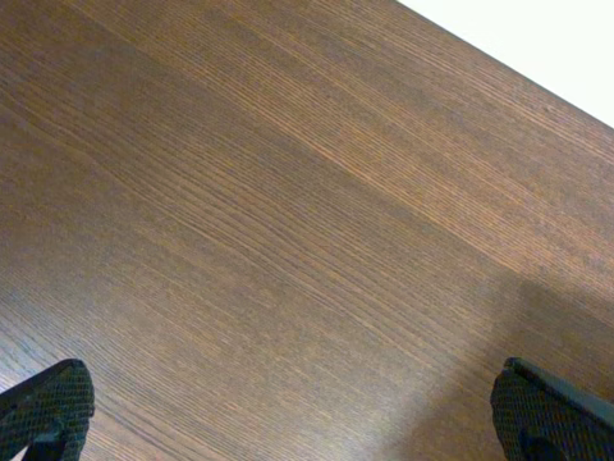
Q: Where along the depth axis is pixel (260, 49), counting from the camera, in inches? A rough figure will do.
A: The camera is 14 in from pixel (260, 49).
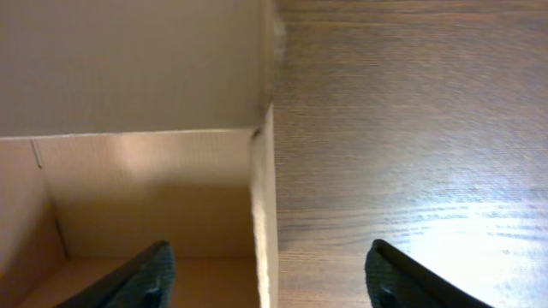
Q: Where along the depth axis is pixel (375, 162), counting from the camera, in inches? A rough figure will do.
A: The camera is 8 in from pixel (375, 162).
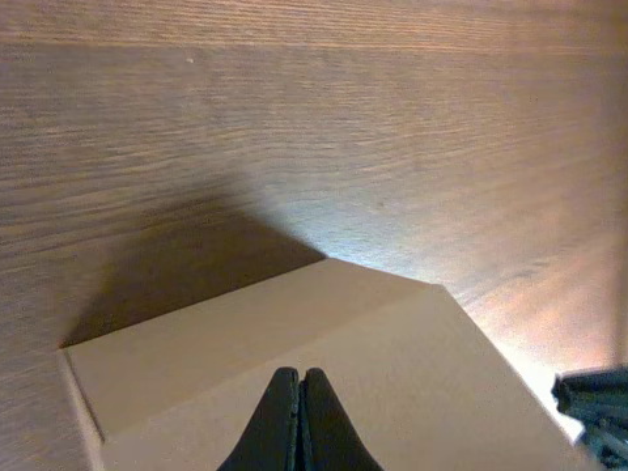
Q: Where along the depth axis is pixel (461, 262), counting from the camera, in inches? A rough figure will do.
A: The camera is 18 in from pixel (461, 262).
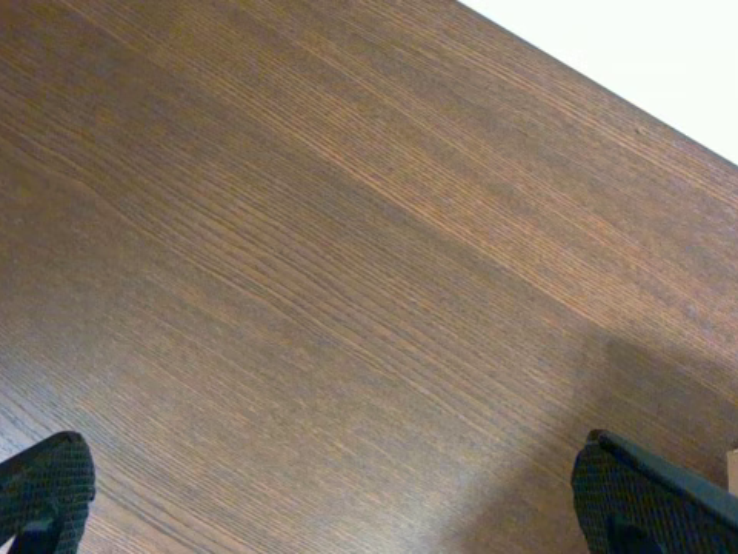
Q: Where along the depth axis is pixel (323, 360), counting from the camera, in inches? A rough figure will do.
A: The camera is 13 in from pixel (323, 360).
